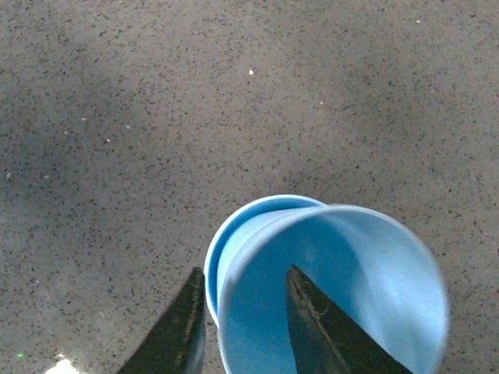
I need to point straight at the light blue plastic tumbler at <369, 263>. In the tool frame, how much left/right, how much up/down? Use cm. Right: 5.6 cm and down: 2.7 cm
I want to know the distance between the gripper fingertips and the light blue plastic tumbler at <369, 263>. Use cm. About 7.2 cm
